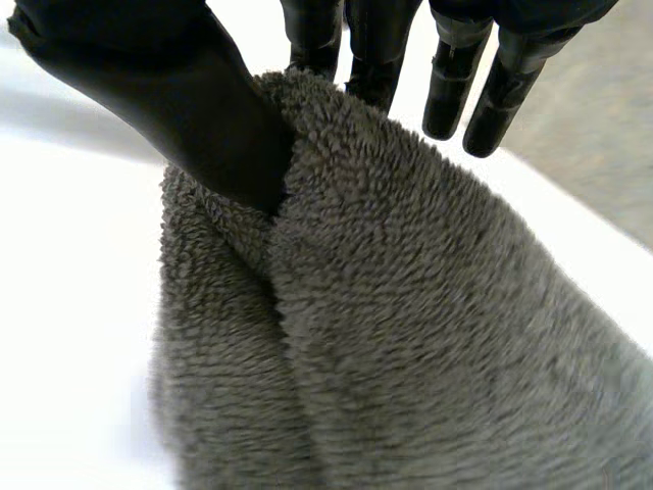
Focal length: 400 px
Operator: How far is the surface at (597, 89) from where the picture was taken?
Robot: Roughly 0.657 m.
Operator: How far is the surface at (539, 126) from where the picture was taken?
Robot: Roughly 0.745 m.
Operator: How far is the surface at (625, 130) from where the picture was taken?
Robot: Roughly 0.618 m.
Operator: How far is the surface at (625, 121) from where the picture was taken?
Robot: Roughly 0.619 m.
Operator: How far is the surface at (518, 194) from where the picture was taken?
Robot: Roughly 0.600 m.
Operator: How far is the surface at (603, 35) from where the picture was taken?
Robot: Roughly 0.653 m.
